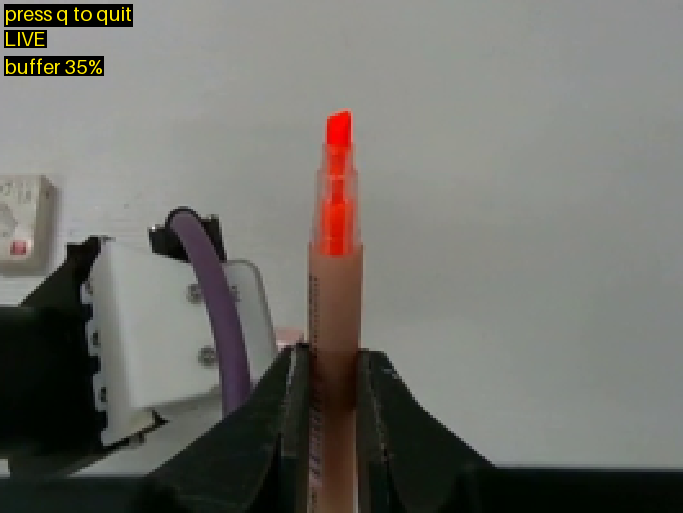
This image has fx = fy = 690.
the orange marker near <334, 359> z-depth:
134mm
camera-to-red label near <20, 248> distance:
387mm
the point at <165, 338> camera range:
207mm
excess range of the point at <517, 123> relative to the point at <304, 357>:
291mm
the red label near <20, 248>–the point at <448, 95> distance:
270mm
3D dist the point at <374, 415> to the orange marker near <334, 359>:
32mm
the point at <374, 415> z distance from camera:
103mm
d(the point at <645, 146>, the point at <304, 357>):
354mm
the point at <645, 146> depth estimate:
421mm
